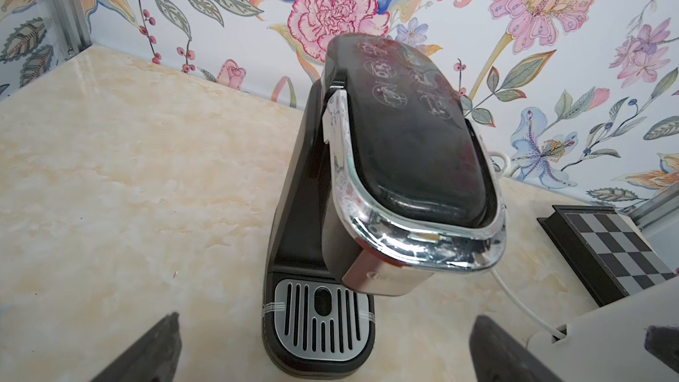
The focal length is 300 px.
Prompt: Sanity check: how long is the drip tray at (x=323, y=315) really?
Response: About 10.0 centimeters.

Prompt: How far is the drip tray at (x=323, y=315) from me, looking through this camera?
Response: 29.9 centimeters, roughly.

